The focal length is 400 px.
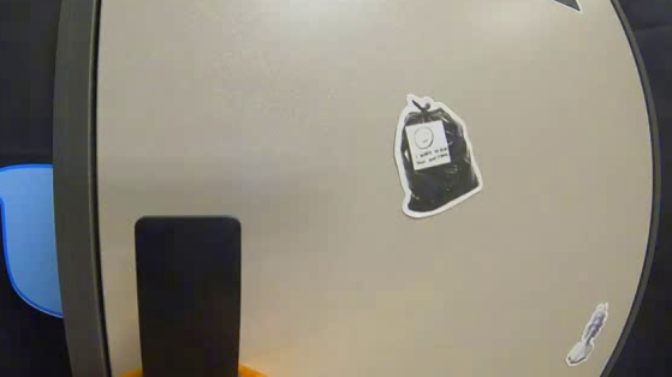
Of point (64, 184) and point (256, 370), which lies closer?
point (64, 184)

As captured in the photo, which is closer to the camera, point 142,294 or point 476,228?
point 142,294

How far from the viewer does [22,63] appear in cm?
43.2

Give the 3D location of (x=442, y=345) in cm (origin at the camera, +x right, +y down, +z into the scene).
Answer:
(5.8, 8.1, 16.8)

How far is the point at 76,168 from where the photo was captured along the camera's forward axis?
0.107m

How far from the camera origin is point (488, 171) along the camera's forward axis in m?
0.172

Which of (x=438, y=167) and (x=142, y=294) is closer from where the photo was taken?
(x=142, y=294)

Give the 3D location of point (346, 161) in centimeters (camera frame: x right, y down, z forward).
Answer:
(0.4, -1.1, 14.7)

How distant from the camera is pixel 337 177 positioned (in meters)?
0.145

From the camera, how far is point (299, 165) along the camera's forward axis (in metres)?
0.140

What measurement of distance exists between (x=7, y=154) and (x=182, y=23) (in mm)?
550

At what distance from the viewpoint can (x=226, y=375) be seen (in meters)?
0.095

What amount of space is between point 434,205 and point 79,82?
0.486 ft

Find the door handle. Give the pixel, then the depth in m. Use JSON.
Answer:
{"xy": [189, 316], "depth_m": 0.092}

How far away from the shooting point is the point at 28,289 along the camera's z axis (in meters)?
0.404

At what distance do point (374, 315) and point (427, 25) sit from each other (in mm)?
143

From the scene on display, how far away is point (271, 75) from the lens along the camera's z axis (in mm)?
136

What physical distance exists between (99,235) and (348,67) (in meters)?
0.118
